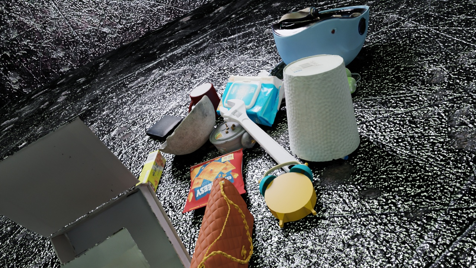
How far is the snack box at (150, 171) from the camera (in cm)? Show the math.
Edges: (158, 150), (144, 183)
Actual size ≈ 8.5 cm
Size in pixels = sqrt((158 - 144)^2 + (183 - 150)^2) = 36 px
Focal length ≈ 340 px
Depth = focal length * actual size / size in pixels = 340 * 8.5 / 36 = 80.3 cm
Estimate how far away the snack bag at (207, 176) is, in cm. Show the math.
Edges: (182, 212), (245, 191)
Actual size ≈ 13.8 cm
Size in pixels = sqrt((245 - 182)^2 + (212 - 191)^2) = 66 px
Depth = focal length * actual size / size in pixels = 340 * 13.8 / 66 = 71.1 cm
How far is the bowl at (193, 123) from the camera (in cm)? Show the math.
Edges: (208, 97), (162, 151)
Actual size ≈ 17.9 cm
Size in pixels = sqrt((208 - 162)^2 + (151 - 97)^2) = 71 px
Depth = focal length * actual size / size in pixels = 340 * 17.9 / 71 = 85.7 cm
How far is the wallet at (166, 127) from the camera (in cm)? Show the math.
Edges: (146, 133), (182, 118)
Actual size ≈ 11.8 cm
Size in pixels = sqrt((182 - 146)^2 + (133 - 118)^2) = 39 px
Depth = focal length * actual size / size in pixels = 340 * 11.8 / 39 = 102.9 cm
